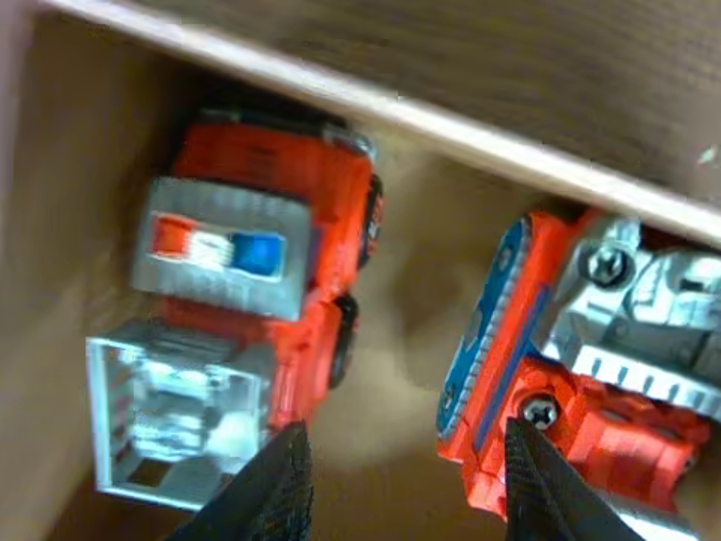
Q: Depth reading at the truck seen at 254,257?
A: ~11.2 cm
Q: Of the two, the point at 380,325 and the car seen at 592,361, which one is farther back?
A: the point at 380,325
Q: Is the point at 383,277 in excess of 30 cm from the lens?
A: no
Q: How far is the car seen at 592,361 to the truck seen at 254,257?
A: ~8.4 cm
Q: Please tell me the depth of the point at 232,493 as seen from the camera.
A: ~6.7 cm
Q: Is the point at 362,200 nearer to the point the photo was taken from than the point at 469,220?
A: yes
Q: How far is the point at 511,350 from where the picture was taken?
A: ~14.2 cm
